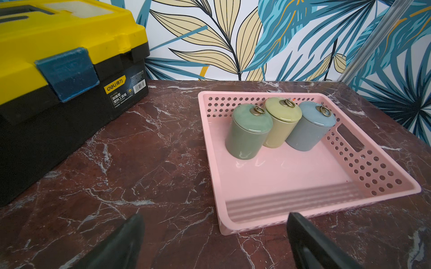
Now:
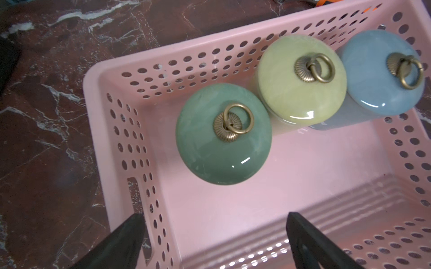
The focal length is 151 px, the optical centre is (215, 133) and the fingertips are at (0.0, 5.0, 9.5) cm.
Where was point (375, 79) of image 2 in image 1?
[313, 112]
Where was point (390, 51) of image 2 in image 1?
[316, 105]
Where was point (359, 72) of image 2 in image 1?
[306, 110]
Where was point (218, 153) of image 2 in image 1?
[252, 118]
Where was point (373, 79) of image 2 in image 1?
[312, 112]
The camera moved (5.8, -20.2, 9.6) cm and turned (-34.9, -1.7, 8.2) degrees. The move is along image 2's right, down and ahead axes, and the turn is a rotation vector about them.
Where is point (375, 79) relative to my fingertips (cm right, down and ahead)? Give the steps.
Same point in image 1: (313, 112)
Lens distortion: small
With the camera's turn undone = (313, 112) rotated by (34.9, 1.7, -8.2) degrees = (347, -33)
Parallax in y = -33 - 79 = -112 px
Pixels from centre = -33 - 133 = -166 px
Depth = (focal length * move down - pixels from centre * move ahead) / parallax = (151 * (-20.2) - (-166) * 9.6) / (-112) = (-3050.2 - (-1593.6)) / (-112) = -1456.6 / (-112) = 13.0 cm
Right of the camera ~ 13.8 cm
Down from the camera ~ -4.4 cm
From the fingertips = (right, down, depth) - fingertips = (13.8, -4.4, 13.0) - (0.0, 5.0, 9.5) = (13.8, -9.4, 3.5) cm
If I closed now, would that point be between the fingertips? no
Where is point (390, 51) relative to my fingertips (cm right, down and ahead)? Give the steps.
Same point in image 1: (316, 105)
Lens distortion: small
With the camera's turn undone = (316, 105) rotated by (34.9, 1.7, -8.2) degrees = (355, -49)
Parallax in y = -49 - 51 = -100 px
Pixels from centre = -49 - 133 = -182 px
Depth = (focal length * move down - pixels from centre * move ahead) / parallax = (151 * (-20.2) - (-182) * 9.6) / (-100) = (-3050.2 - (-1747.2)) / (-100) = -1303 / (-100) = 13.0 cm
Right of the camera ~ 15.2 cm
Down from the camera ~ -6.7 cm
From the fingertips = (right, down, depth) - fingertips = (15.2, -6.7, 13.0) - (0.0, 5.0, 9.5) = (15.2, -11.7, 3.5) cm
If I closed now, would that point be between the fingertips? no
